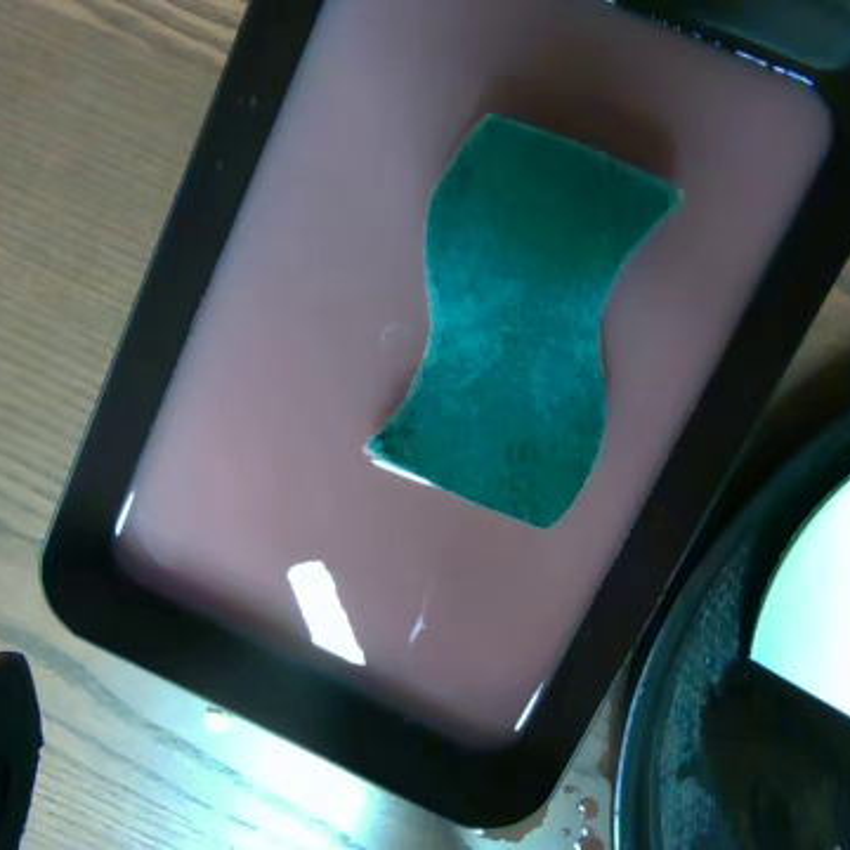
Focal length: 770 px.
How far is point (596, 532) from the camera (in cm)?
27.2
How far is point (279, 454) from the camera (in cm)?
28.3
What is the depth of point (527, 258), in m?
0.235
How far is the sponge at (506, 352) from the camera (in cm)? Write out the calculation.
Physical size ≈ 11.3 cm
Opposite edges: (461, 496), (574, 143)
Size in pixels = √((574 − 461)² + (496 − 143)²) = 371 px
Distance from the camera = focal length × physical size ÷ size in pixels = 770 × 11.3 ÷ 371 = 23.5 cm
